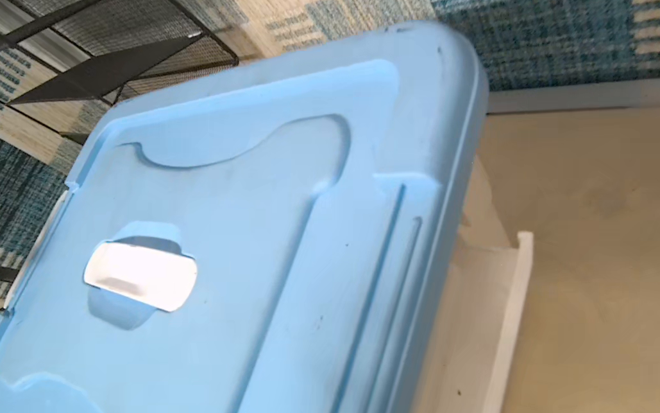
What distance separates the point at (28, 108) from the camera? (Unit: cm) approx. 74.7 cm
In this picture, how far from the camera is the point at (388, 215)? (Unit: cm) approx. 14.1 cm
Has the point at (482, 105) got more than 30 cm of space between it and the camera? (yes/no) no
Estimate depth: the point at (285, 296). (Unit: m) approx. 0.154 m
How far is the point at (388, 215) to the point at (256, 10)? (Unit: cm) approx. 39.8 cm
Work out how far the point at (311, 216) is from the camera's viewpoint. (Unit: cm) approx. 16.5 cm
